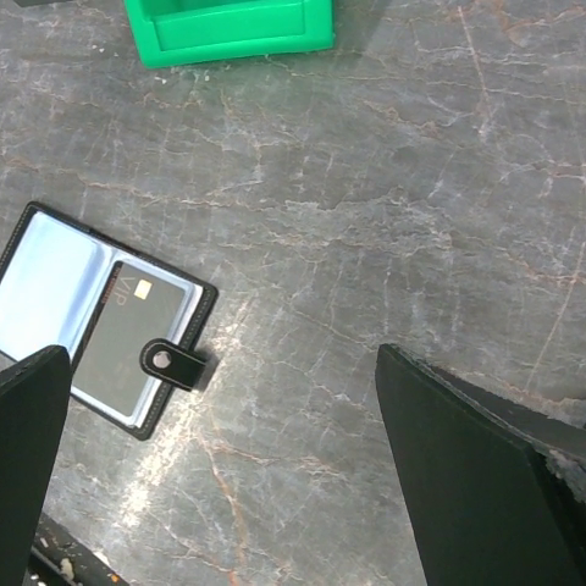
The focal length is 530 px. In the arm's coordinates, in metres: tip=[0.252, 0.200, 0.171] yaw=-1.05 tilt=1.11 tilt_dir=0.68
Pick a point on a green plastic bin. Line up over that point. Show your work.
Green plastic bin: at (188, 31)
Where the gripper would land: (309, 378)
Gap right in the picture ~ -0.058 m
Gap up in the picture ~ 0.204 m
Picture right, in the arm's axes = (cos(yaw), sin(yaw)) = (cos(-1.05), sin(-1.05)) = (0.498, -0.867)
Picture up, in the arm's axes = (-sin(yaw), cos(yaw)) = (0.867, 0.498)
Move = gap right * picture right + gap up * picture up = -0.058 * (0.498, -0.867) + 0.204 * (0.867, 0.498) = (0.148, 0.152) m
Goal = tip + move = (0.252, 0.200) + (0.148, 0.152) = (0.400, 0.352) m
Length of the move = sqrt(0.148**2 + 0.152**2) = 0.212 m
Lined up before moving (within 0.02 m)? 0.212 >= 0.02, so no
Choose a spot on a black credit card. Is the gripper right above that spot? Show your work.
Black credit card: at (137, 310)
Where the gripper would land: (309, 378)
Gap right in the picture ~ -0.105 m
Gap up in the picture ~ 0.043 m
Picture right, in the arm's axes = (cos(yaw), sin(yaw)) = (cos(-1.05), sin(-1.05)) = (0.498, -0.867)
Picture up, in the arm's axes = (-sin(yaw), cos(yaw)) = (0.867, 0.498)
Move = gap right * picture right + gap up * picture up = -0.105 * (0.498, -0.867) + 0.043 * (0.867, 0.498) = (-0.015, 0.112) m
Goal = tip + move = (0.252, 0.200) + (-0.015, 0.112) = (0.237, 0.312) m
Length of the move = sqrt((-0.015)**2 + 0.112**2) = 0.113 m
Lined up (within 0.02 m)? 0.113 >= 0.02, so no
